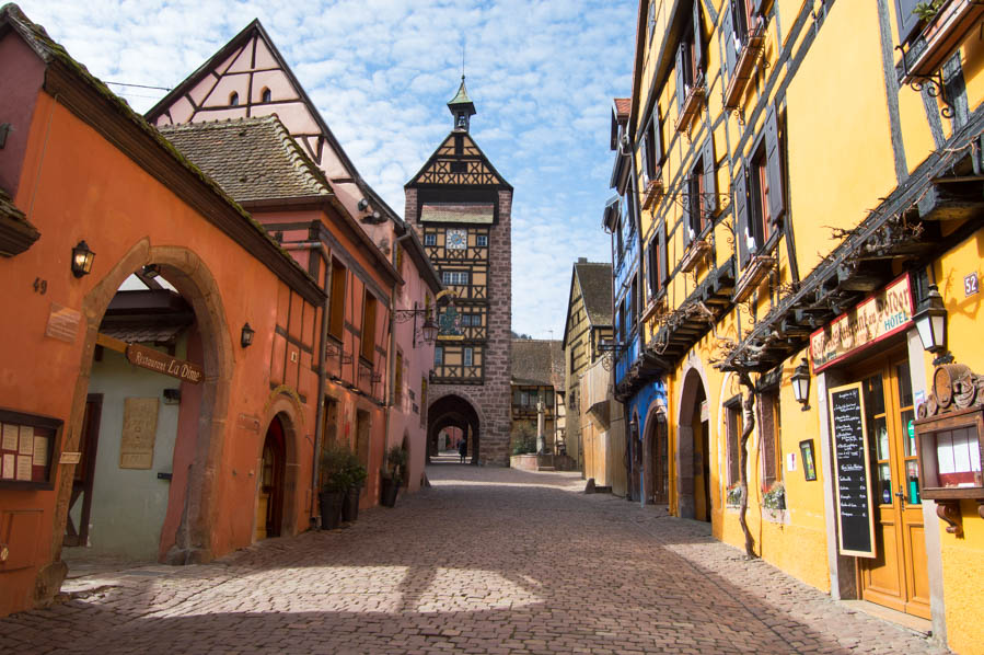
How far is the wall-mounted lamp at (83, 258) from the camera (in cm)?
546.5
